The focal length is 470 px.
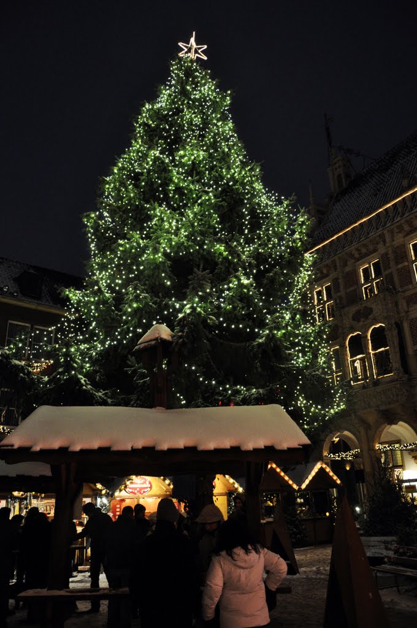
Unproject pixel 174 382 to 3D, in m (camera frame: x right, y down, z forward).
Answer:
(-0.89, 1.81, 12.32)

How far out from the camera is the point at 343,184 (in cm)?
3269

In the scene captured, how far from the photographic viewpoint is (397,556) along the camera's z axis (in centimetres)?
900

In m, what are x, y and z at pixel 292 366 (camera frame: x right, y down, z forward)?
(2.28, 1.42, 12.73)

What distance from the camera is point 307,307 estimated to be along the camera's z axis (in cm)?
1481

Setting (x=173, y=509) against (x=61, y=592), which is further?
(x=61, y=592)

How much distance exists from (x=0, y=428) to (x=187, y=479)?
14.2 m

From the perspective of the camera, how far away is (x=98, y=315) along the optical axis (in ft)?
42.6

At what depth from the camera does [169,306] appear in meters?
12.8

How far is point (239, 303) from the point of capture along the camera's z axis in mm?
12477

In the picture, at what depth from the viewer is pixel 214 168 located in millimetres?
14656

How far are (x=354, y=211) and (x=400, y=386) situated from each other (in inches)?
464

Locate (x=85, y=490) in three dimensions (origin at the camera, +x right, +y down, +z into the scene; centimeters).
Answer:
(-363, 521, 1390)

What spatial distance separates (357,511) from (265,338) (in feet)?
41.1

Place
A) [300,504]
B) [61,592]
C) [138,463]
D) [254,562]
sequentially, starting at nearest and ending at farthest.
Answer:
[254,562] → [61,592] → [138,463] → [300,504]

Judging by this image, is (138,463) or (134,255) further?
(134,255)

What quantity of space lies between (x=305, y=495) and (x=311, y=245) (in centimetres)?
1549

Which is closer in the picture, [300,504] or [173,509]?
[173,509]

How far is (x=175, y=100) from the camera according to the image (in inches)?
628

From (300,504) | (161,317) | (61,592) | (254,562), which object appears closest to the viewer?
(254,562)

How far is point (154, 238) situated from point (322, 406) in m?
7.59

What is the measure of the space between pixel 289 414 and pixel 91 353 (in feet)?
19.0

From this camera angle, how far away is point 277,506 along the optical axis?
12.2 m
